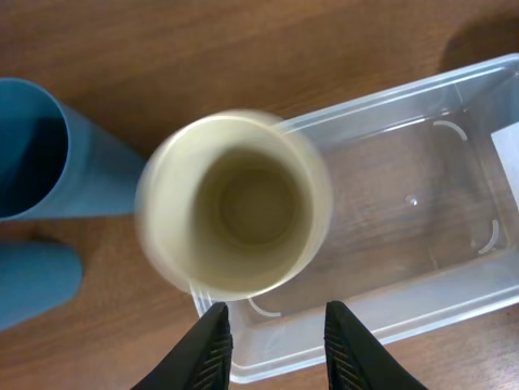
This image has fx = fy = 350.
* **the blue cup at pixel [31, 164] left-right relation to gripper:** left
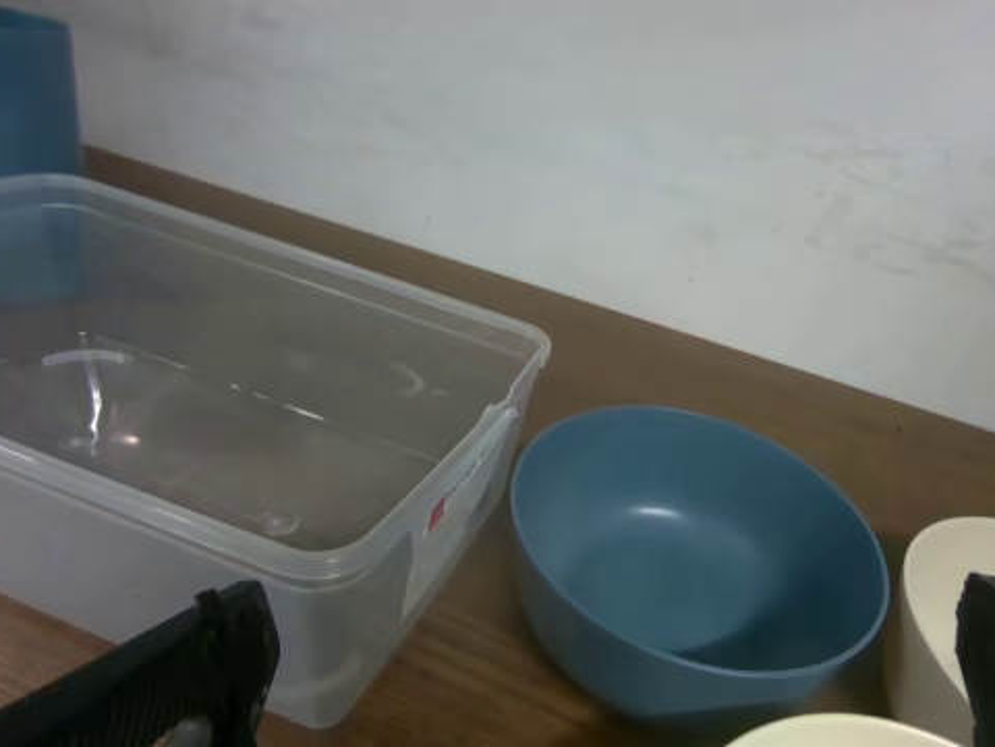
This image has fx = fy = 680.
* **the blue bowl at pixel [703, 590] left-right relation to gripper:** right
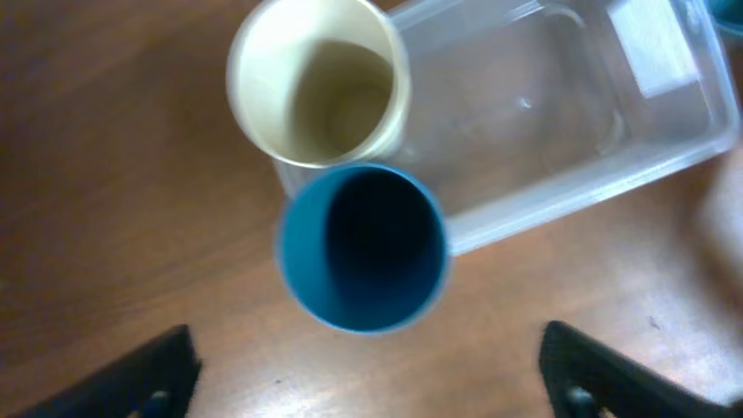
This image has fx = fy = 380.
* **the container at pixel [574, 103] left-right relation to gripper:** right
